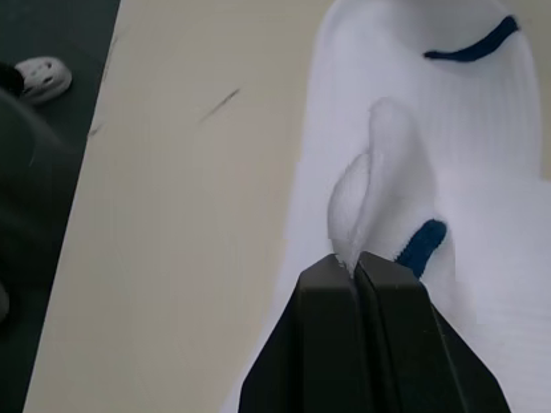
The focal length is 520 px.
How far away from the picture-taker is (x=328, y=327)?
0.07 metres

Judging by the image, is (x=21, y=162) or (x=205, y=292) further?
(x=21, y=162)

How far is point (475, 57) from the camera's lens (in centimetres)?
19.2

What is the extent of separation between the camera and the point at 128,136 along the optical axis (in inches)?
6.79

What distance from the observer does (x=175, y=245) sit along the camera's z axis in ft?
0.50

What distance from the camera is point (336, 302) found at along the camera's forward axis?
72 mm

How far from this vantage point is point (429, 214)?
142 millimetres

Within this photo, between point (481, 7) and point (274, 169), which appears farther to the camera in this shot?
point (481, 7)

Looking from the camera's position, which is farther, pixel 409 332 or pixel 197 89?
pixel 197 89

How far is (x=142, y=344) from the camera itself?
0.447 ft

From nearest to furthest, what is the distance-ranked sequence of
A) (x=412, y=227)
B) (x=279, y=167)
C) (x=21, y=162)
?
(x=412, y=227), (x=279, y=167), (x=21, y=162)

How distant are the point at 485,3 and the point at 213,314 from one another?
0.532ft

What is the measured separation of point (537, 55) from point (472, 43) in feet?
0.09

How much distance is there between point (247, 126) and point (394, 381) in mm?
127

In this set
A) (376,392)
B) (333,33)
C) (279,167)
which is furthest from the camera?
(333,33)

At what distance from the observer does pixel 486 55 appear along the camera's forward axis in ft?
0.63

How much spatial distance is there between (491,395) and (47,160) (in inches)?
13.13

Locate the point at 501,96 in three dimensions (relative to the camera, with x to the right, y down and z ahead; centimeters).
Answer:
(8.2, -4.0, 18.4)

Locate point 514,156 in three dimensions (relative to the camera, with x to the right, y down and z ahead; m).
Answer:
(0.079, -0.017, 0.168)

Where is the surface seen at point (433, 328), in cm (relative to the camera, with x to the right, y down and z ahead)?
(2.1, 1.6, 6.8)

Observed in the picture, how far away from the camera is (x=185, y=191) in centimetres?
16.2

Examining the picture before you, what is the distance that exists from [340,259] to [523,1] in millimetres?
183

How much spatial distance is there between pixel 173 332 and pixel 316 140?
0.08 metres
